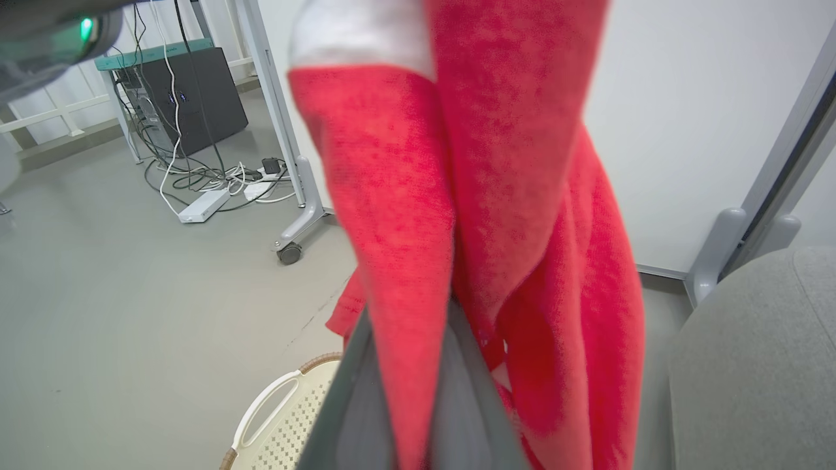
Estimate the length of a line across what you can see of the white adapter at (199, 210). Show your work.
Real span ≈ 20.6 cm
Opposite edges: (184, 223), (227, 189)
Apparent span = √((227 - 184)² + (223 - 189)²) = 55 px
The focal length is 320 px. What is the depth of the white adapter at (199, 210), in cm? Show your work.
Depth = focal length · real span / apparent span = 320 · 20.6 / 55 = 119.9 cm
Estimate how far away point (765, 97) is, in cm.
42.6
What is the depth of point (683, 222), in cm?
57.3
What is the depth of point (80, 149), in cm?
192.2
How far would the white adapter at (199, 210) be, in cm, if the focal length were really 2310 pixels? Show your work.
Depth = focal length · real span / apparent span = 2310 · 20.6 / 55 = 865.2 cm
